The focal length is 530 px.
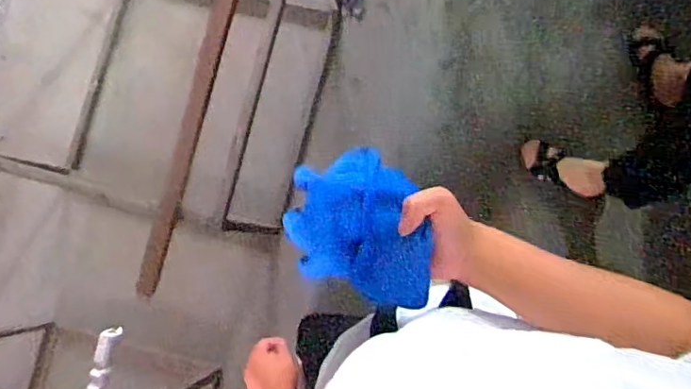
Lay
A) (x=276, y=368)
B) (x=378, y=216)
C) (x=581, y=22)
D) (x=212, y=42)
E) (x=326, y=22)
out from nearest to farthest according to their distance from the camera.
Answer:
(x=378, y=216)
(x=276, y=368)
(x=212, y=42)
(x=581, y=22)
(x=326, y=22)

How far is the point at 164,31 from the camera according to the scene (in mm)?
1415

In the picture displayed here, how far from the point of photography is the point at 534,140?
51.89 inches

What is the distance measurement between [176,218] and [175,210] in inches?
0.66

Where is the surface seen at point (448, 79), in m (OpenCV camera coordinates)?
(0.279, -0.312, 1.452)

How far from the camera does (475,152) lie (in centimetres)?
144.5

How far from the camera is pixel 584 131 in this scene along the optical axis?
1.204 metres

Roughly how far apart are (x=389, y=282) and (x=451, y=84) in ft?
3.489

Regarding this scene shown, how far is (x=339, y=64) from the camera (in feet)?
4.827

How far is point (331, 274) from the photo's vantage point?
502 mm

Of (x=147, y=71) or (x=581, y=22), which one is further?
(x=147, y=71)

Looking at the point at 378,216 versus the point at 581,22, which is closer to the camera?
the point at 378,216

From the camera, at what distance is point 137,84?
147.0 centimetres

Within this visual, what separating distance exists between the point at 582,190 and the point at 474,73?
1.360 feet

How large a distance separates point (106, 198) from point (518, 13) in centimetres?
122.9

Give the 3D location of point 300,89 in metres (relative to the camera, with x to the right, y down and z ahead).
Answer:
(-0.119, -0.276, 1.390)

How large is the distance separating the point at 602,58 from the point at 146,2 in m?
1.156

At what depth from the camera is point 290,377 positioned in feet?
2.305

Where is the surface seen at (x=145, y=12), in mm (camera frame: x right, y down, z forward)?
(-547, -497, 1434)

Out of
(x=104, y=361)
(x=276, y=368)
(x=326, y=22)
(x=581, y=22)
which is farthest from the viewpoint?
(x=326, y=22)

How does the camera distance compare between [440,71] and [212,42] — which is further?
[440,71]

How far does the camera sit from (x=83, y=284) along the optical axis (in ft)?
4.954

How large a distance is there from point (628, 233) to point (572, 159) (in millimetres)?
201
